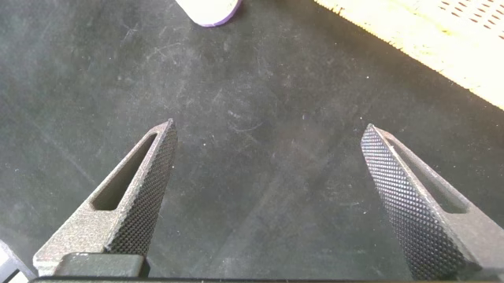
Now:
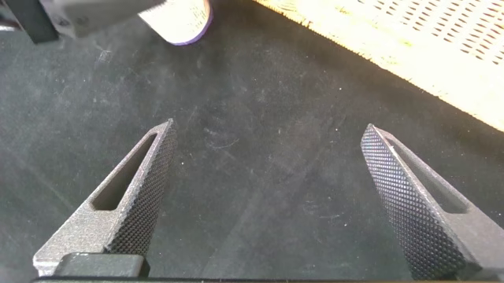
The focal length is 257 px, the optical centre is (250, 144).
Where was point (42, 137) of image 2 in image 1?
[66, 113]
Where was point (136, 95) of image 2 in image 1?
[161, 75]
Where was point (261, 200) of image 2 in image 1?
[281, 184]
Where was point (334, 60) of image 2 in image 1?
[363, 48]
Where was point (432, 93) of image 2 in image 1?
[463, 85]
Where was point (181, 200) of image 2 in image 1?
[201, 180]
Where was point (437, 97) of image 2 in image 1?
[467, 89]
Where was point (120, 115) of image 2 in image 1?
[145, 94]
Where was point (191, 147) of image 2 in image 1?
[214, 129]
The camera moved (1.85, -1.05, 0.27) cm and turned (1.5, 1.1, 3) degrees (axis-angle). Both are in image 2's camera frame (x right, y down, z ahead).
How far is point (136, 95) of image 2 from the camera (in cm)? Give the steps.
Match in image 1: (161, 75)
Lens distortion: small
Without the rotation = (161, 75) rotated by (-1.5, -1.1, -3) degrees = (153, 87)
Parallax in x = 153 - 136 = 17 px
Pixels from centre = 153 - 250 = -97 px
Depth = (focal length * move right - pixels from centre * move ahead) / parallax = (257 * 1.85 - (-97) * 0.27) / 17 = (475.45 - (-26.19)) / 17 = 501.64 / 17 = 29.5 cm
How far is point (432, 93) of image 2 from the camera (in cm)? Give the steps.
Match in image 1: (463, 85)
Lens distortion: small
Without the rotation = (463, 85) rotated by (-1.5, -1.1, -3) degrees = (450, 82)
Parallax in x = 450 - 432 = 18 px
Pixels from centre = 450 - 250 = 200 px
Depth = (focal length * move right - pixels from centre * move ahead) / parallax = (257 * 1.85 - 200 * 0.27) / 18 = (475.45 - 54) / 18 = 421.45 / 18 = 23.4 cm
